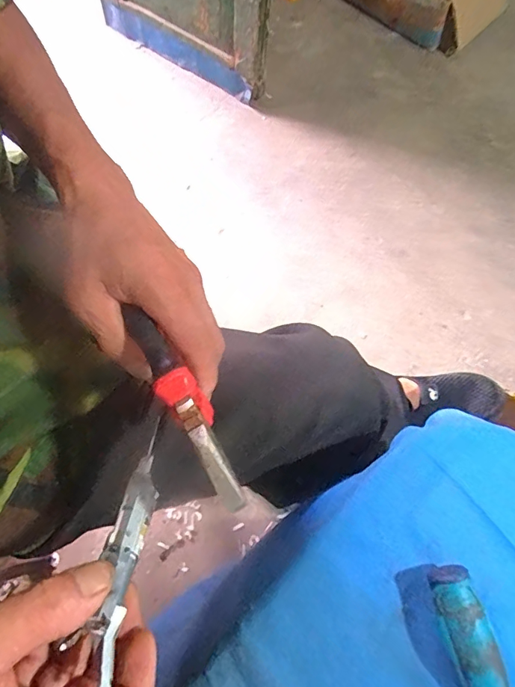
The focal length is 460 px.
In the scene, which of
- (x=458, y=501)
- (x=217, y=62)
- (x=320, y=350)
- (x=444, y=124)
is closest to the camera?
(x=458, y=501)

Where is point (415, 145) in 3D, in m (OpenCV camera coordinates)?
(0.432, -0.544, 1.246)

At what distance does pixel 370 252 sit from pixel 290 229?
0.203 metres

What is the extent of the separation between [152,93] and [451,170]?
854 millimetres

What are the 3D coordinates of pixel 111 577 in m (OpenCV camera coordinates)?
(-0.072, 0.115, 0.231)

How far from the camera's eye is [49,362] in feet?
1.161

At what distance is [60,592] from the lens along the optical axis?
21.6 centimetres

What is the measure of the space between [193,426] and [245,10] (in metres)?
1.112

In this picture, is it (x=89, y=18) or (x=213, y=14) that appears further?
(x=89, y=18)

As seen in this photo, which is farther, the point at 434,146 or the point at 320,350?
the point at 434,146

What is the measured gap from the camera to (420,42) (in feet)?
4.414

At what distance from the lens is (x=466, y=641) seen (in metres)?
0.286

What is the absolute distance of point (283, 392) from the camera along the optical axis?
372mm

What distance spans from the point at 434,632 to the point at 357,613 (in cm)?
4.8

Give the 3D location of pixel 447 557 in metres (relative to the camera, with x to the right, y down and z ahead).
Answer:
(0.127, 0.143, 0.327)

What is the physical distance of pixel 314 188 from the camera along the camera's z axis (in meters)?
1.183

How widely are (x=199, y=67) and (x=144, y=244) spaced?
1.186 meters

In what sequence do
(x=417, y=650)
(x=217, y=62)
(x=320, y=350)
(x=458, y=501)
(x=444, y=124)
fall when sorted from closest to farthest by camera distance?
(x=417, y=650), (x=458, y=501), (x=320, y=350), (x=217, y=62), (x=444, y=124)

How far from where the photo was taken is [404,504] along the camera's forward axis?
0.338 m

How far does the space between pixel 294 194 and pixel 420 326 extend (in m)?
0.450

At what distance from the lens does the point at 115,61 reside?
1267mm

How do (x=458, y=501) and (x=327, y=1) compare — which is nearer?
(x=458, y=501)

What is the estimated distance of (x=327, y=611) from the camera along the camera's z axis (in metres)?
0.312
